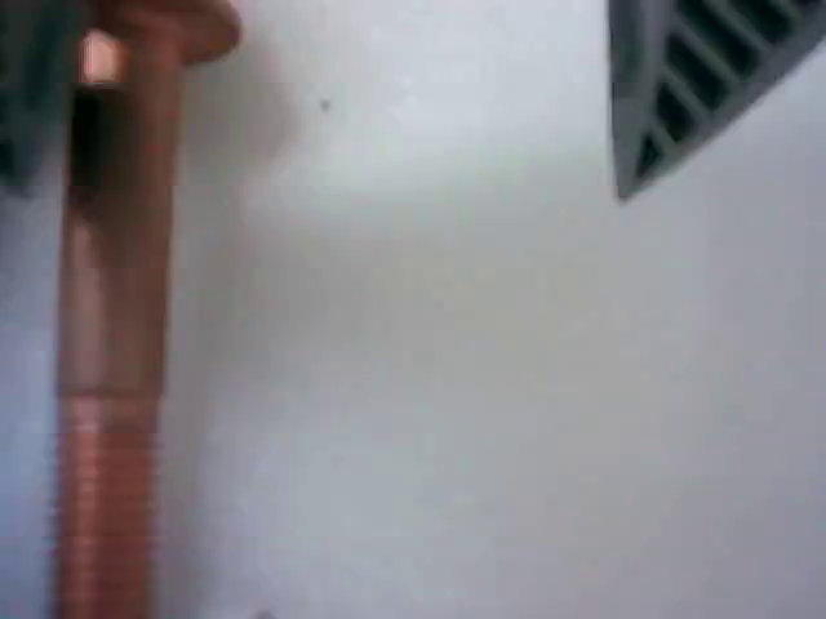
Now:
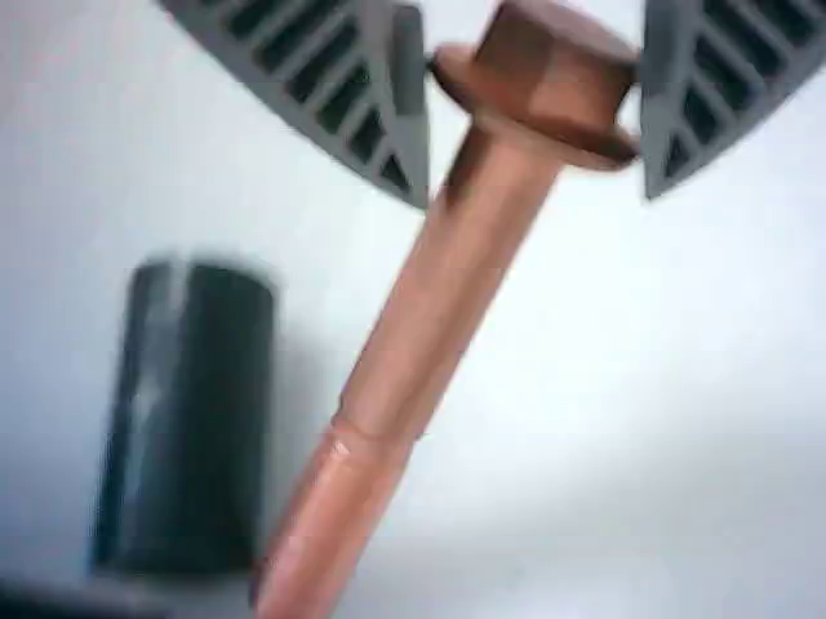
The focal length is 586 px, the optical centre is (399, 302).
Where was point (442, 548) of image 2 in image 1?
out of view
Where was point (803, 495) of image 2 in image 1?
out of view
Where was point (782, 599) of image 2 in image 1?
out of view
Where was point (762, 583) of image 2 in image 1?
out of view
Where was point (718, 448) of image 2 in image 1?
out of view
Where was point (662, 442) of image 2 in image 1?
out of view
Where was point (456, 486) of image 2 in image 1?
out of view
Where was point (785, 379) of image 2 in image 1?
out of view
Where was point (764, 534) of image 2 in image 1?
out of view
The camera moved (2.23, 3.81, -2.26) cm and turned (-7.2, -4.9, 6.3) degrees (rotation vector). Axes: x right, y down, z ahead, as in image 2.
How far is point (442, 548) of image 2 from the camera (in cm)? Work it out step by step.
Match in image 1: out of view, so can't triangulate
Depth ≈ 19.9 cm
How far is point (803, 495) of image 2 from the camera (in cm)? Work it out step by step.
Match in image 1: out of view, so can't triangulate
Depth ≈ 18.8 cm
